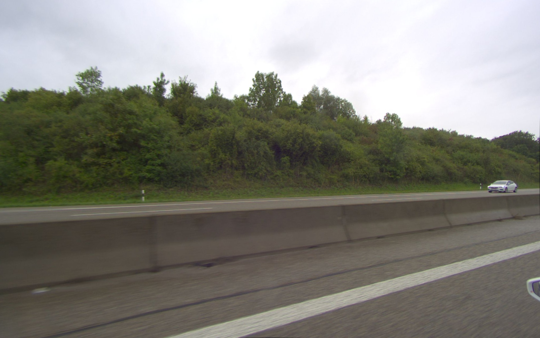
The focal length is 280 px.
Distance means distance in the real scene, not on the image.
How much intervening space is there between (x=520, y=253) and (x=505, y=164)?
251 feet

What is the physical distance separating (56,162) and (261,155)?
18927mm

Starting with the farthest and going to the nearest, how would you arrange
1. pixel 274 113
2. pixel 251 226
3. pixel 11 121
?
1. pixel 274 113
2. pixel 11 121
3. pixel 251 226

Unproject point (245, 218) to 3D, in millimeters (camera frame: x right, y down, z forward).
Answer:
(-486, 841, 5138)

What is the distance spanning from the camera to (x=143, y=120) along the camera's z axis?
25.1 metres

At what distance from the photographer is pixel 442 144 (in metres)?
62.3

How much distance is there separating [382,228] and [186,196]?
2168 cm

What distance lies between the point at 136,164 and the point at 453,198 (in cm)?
2555

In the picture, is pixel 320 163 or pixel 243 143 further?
pixel 320 163

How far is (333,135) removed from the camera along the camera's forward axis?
126 ft

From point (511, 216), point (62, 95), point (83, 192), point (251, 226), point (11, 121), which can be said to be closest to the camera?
point (251, 226)

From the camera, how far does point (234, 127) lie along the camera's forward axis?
101ft

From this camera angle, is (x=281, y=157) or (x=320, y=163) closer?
(x=281, y=157)

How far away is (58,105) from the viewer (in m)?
33.0

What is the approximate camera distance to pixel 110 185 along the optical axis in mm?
24864

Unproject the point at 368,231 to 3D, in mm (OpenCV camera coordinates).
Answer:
(2273, 1363, 6523)

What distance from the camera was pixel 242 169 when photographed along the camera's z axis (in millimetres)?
31720

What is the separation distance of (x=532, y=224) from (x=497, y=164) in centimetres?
6399

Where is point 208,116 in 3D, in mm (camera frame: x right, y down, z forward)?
(-8392, -6839, 36370)

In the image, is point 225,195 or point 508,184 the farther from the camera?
point 508,184

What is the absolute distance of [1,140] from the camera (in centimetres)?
2300

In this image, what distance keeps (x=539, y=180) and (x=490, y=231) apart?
85224 millimetres

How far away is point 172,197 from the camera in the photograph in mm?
22343
